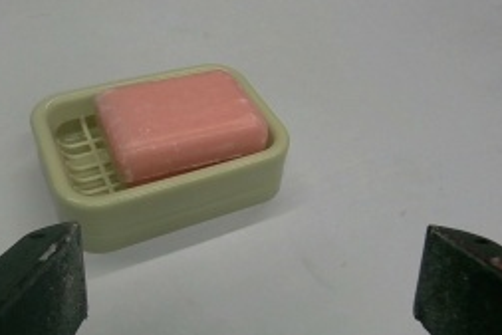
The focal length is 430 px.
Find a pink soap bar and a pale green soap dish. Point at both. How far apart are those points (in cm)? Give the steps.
Pink soap bar: pixel (183, 123), depth ≈ 20.6 cm
Pale green soap dish: pixel (125, 215), depth ≈ 19.8 cm
Difference in the image plane ≈ 5.1 cm
Depth difference = 20.6 − 19.8 = 0.8 cm
Total distance = √(difference in the image plane² + depth difference²) = √(5.1² + 0.8²) = 5.2 cm
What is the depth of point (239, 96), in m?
0.22
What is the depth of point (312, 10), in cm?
37.6
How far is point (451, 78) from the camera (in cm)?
33.3
